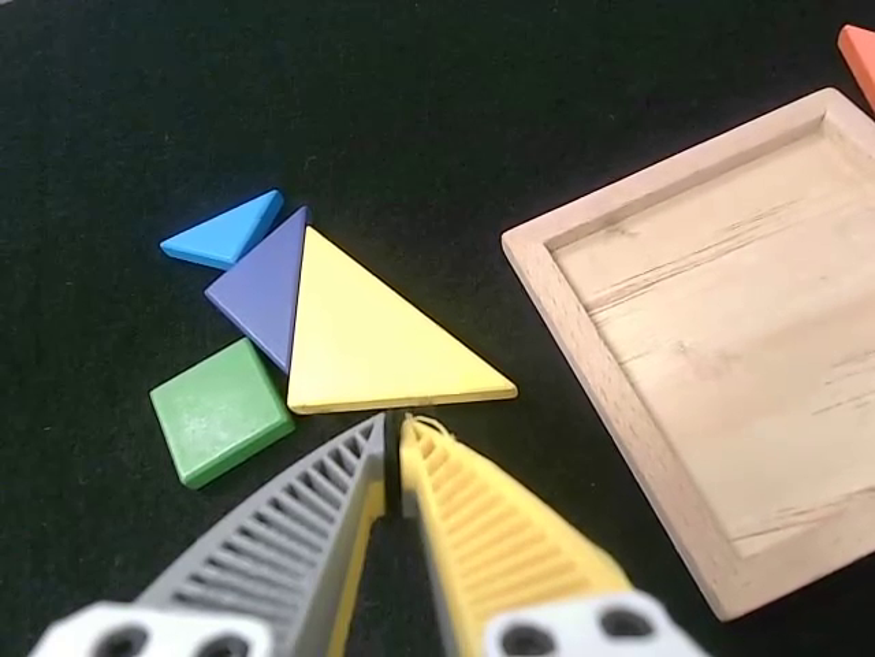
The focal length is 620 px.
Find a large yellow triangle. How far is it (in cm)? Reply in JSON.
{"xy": [371, 349], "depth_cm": 18.1}
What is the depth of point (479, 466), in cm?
11.6
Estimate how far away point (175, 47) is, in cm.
28.3
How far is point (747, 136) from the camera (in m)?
0.192
